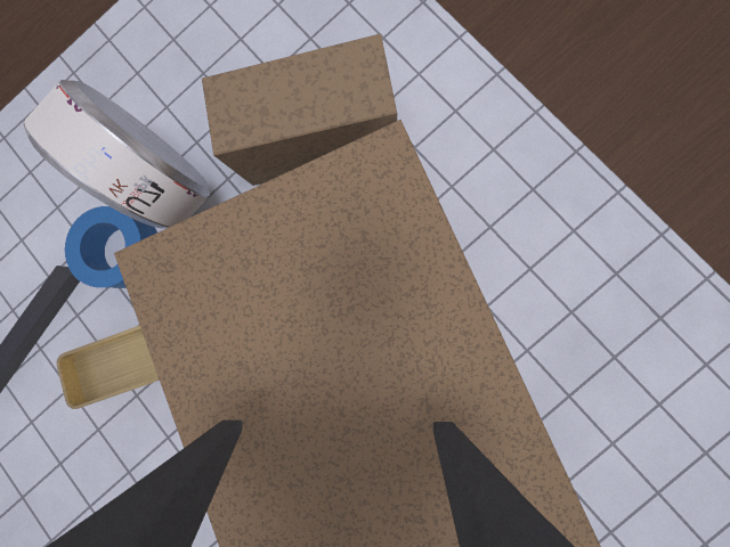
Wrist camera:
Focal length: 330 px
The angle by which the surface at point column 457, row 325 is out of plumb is 90°.
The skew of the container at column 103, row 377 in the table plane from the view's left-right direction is 19°.
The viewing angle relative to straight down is 6°.
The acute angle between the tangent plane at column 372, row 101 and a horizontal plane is 0°.
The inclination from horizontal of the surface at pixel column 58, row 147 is 10°.
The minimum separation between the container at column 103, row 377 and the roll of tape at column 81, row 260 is 1 inch.
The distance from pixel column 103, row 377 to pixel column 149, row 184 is 6 inches.
